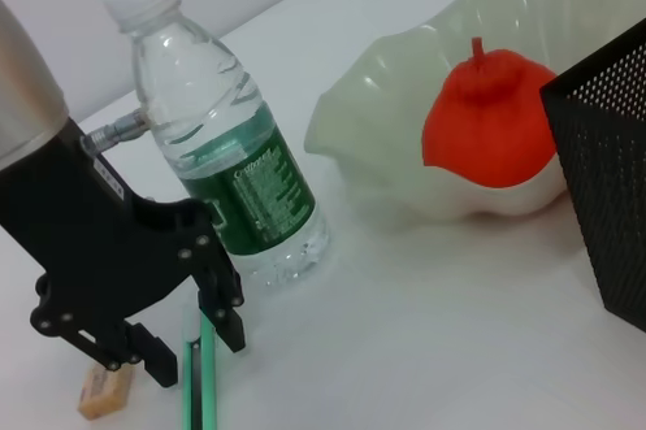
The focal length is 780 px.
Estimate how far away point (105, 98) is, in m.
0.831
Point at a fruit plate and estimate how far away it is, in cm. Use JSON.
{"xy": [556, 18], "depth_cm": 49.2}
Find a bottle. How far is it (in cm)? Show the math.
Pixel: (216, 133)
Edge pixels: (162, 153), (263, 99)
Apparent size = sqrt((263 - 162)**2 + (153 - 99)**2) = 115 px
Actual size ~ 5.7 cm
Depth = focal length * actual size / apparent size = 780 * 5.7 / 115 = 38.7 cm
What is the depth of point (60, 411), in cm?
42.6
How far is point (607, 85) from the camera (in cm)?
29.2
